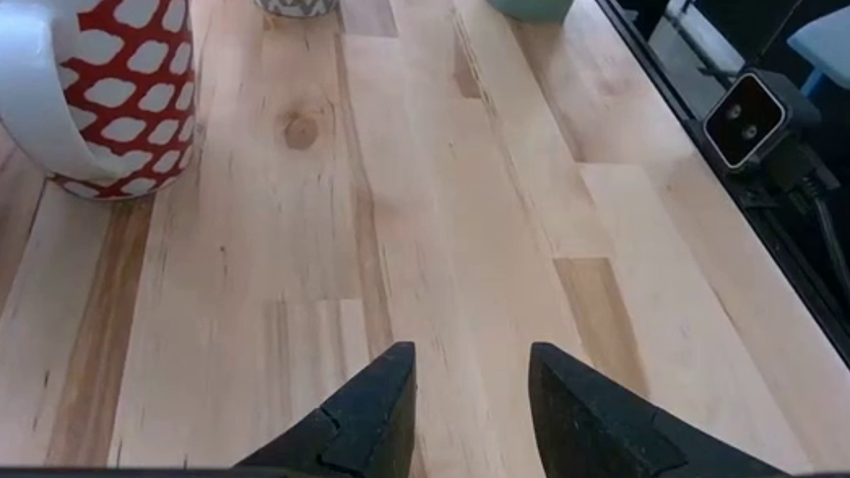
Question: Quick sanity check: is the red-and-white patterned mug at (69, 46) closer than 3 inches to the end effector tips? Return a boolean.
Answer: false

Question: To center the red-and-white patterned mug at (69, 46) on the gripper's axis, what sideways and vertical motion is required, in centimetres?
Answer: Go 12.3 centimetres left and 6.7 centimetres up.

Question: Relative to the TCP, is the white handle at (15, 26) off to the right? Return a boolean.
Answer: false

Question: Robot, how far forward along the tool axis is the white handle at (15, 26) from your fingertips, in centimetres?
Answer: Looks like 6.0 centimetres.

